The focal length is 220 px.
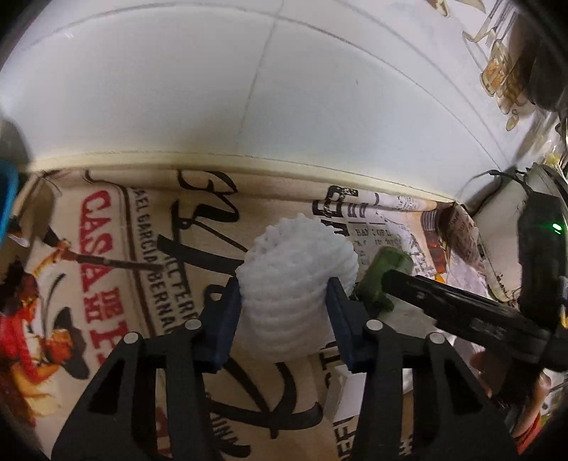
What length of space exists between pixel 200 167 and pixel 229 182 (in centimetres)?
3.0

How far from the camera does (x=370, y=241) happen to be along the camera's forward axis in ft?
0.791

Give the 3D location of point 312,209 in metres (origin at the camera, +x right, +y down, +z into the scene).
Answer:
(0.031, -0.021, 0.231)

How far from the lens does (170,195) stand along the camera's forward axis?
18.2 cm

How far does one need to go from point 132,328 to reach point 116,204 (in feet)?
0.370

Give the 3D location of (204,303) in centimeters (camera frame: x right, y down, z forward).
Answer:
(-5.9, 5.5, 14.7)

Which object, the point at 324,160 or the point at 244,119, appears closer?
the point at 244,119

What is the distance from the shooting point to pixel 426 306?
13.5 centimetres

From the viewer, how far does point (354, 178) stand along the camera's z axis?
229mm

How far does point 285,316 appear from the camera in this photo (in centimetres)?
10.7

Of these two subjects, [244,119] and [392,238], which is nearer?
[244,119]

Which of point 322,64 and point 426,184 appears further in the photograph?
point 426,184

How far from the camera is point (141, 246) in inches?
5.90

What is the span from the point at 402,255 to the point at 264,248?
143 mm

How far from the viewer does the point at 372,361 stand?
60 millimetres

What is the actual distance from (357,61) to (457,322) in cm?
20.2

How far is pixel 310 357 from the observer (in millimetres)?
151
